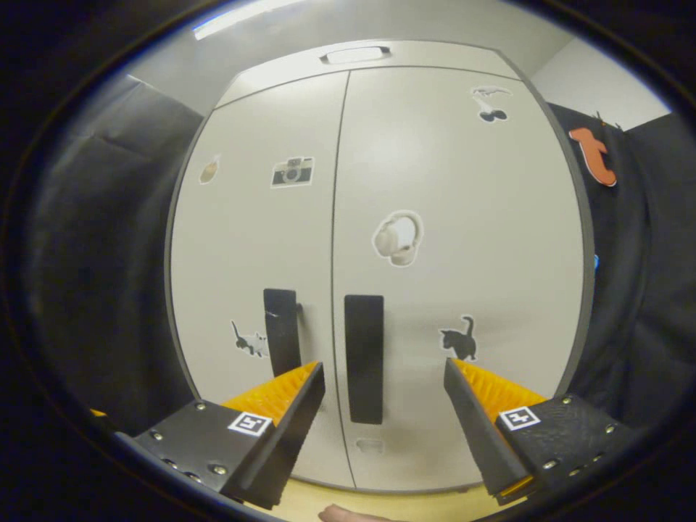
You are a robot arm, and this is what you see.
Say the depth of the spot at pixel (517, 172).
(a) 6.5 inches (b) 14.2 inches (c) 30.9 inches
a
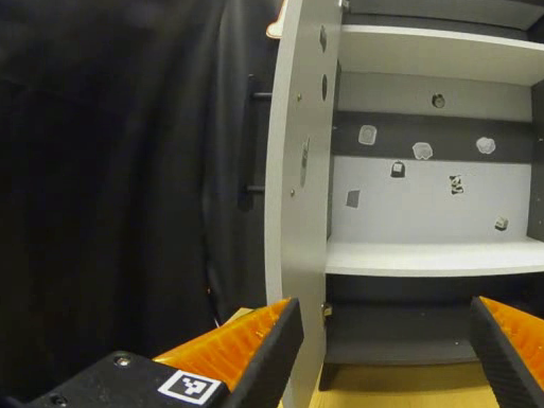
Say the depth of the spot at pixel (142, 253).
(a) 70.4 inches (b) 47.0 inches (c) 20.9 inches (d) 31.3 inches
d
